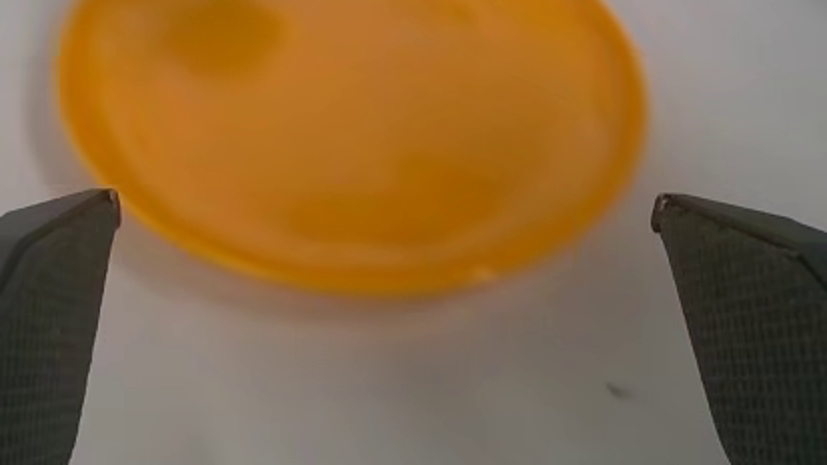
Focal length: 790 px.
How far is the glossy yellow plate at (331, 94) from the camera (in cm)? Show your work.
Real span ~ 19.4 cm
Edges: (61, 94), (643, 94)
Span in the image = 643 - 61 = 582 px
Depth = focal length * real span / span in the image = 790 * 19.4 / 582 = 26.3 cm
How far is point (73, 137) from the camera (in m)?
0.24
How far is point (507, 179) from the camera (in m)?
0.26
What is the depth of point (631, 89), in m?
0.27
